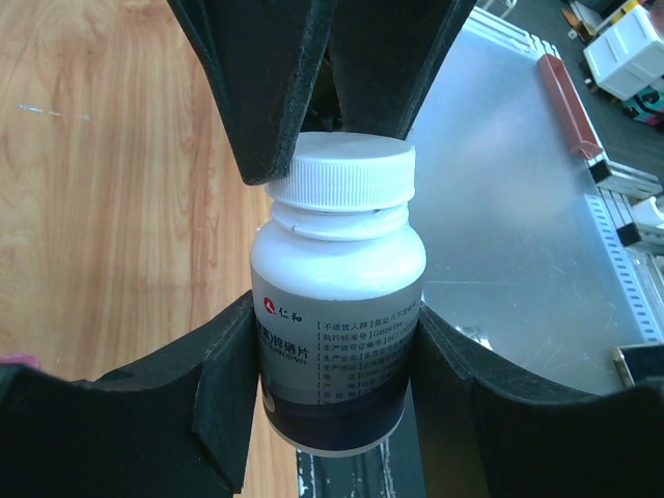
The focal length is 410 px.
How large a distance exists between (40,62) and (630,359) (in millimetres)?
619

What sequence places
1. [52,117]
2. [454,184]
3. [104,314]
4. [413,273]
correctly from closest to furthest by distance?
1. [413,273]
2. [104,314]
3. [52,117]
4. [454,184]

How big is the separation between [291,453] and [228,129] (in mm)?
230

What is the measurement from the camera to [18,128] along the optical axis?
0.266m

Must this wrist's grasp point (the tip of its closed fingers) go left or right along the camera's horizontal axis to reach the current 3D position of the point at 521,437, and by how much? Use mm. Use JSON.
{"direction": "right", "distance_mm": 26}

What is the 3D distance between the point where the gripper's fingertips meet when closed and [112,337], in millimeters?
165

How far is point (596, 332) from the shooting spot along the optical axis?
17.92 inches

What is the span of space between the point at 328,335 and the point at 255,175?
0.042 metres

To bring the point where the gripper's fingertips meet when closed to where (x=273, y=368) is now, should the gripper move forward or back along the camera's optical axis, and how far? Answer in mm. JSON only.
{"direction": "back", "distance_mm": 35}

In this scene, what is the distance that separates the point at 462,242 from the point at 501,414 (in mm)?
372

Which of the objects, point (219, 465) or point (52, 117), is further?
point (52, 117)

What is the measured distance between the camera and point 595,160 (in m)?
0.632

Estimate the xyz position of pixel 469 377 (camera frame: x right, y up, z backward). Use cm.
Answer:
(2.5, -2.4, -7.8)

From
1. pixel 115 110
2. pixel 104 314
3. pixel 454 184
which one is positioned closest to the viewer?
pixel 104 314

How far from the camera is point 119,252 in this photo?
262mm

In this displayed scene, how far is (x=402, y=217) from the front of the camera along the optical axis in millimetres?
101

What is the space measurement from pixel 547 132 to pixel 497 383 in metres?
0.645

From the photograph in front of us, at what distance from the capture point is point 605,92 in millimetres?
3227

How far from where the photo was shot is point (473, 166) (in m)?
0.483

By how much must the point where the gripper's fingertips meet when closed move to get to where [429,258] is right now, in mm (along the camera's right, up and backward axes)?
(87, 13, -236)

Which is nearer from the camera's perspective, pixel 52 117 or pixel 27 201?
pixel 27 201

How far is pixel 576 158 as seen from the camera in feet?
2.026

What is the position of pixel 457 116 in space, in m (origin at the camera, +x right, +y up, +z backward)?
(0.151, 0.173, -0.515)

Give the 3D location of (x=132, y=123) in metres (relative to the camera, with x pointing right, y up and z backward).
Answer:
(-0.156, 0.098, -0.305)

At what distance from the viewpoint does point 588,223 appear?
0.550 metres

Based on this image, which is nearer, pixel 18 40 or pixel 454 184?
pixel 18 40

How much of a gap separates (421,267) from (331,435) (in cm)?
5.5
